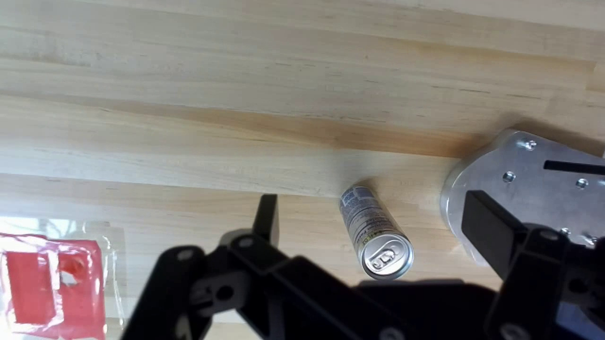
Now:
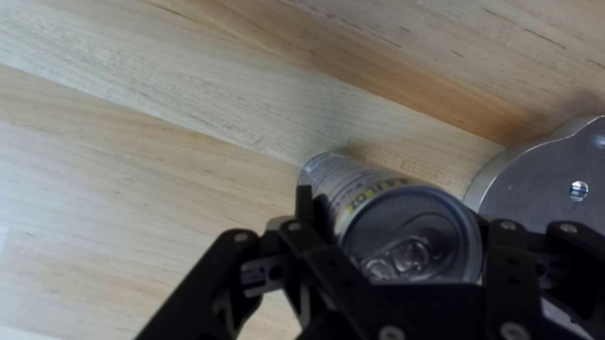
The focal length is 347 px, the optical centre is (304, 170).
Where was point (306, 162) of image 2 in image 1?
[342, 194]
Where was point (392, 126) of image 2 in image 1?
[390, 164]
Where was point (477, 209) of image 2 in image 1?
[447, 201]
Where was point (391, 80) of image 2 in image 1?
[383, 141]
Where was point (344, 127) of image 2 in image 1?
[362, 172]
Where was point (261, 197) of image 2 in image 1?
[326, 217]
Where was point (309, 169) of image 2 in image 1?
[348, 202]
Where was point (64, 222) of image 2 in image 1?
hidden
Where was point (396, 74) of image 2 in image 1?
[386, 137]
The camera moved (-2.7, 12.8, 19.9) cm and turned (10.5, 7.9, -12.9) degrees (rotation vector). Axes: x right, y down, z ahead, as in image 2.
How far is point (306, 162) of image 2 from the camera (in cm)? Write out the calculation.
Same point in image 1: (342, 194)
Lens distortion: small
Corrected for the turn = (342, 194) rotated by (-10.5, -7.9, 12.9) degrees = (281, 262)
Shift in y = 262 - 162 = 100 px
Pixels from centre = 262 - 170 = 92 px
Depth = (focal length * move down - pixels from centre * move ahead) / shift = (347 * 12.8 - 92 * 19.9) / 100 = (4441.6 - 1830.8) / 100 = 2610.8 / 100 = 26.1 cm
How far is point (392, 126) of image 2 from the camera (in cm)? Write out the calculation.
Same point in image 1: (390, 164)
Lens distortion: small
Corrected for the turn = (390, 164) rotated by (-10.5, -7.9, 12.9) degrees = (334, 241)
Shift in y = 241 - 126 = 115 px
Pixels from centre = 241 - 170 = 71 px
Depth = (focal length * move down - pixels from centre * move ahead) / shift = (347 * 12.8 - 71 * 19.9) / 115 = (4441.6 - 1412.9) / 115 = 3028.7 / 115 = 26.3 cm
